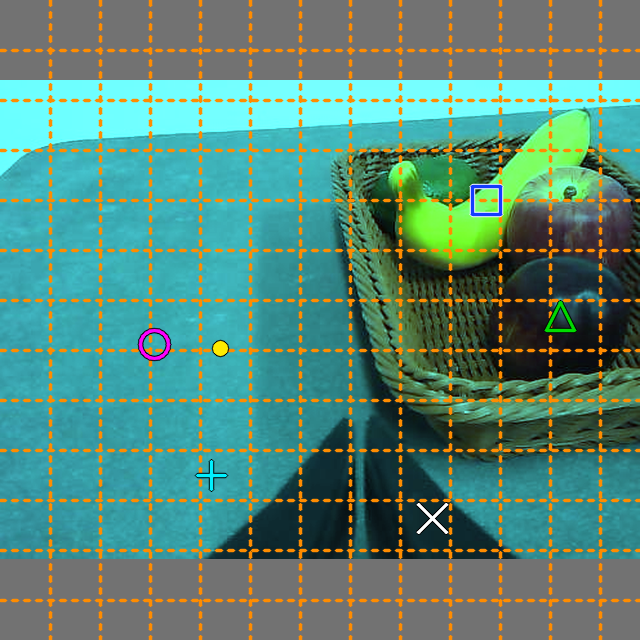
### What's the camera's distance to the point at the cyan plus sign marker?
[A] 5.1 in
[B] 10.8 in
B

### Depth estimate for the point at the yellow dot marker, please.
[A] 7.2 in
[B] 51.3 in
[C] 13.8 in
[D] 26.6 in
C

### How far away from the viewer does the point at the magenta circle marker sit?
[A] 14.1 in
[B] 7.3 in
A

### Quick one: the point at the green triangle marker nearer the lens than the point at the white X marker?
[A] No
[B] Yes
A

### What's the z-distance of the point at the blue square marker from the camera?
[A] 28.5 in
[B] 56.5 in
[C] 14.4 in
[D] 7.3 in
C

